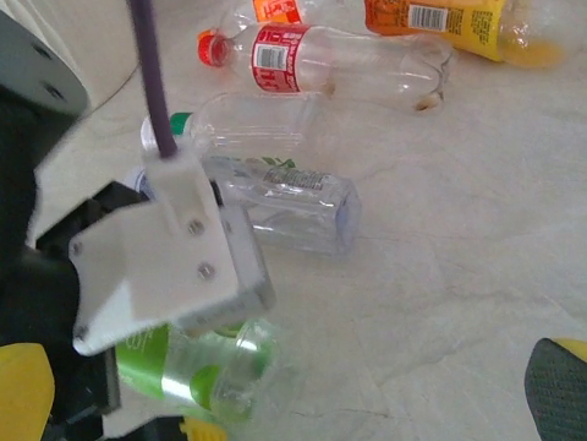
The approach depth from the fingertips to the green-capped bottle @ 251,123 is about 27.0 cm.
The approach depth from the fingertips to the red-label bottle @ 324,61 is about 32.7 cm.
The approach depth from the fingertips to the orange bottle @ 495,11 is about 31.1 cm.
The approach depth from the fingertips to the lime-label bottle @ 196,361 is about 11.4 cm.
To point right at the orange bottle @ 495,11, the image-frame shift for the gripper is up.
To grasp the red-label bottle @ 324,61, the jaws have to slide right.
To reach the orange bottle @ 495,11, the hand has to go right.
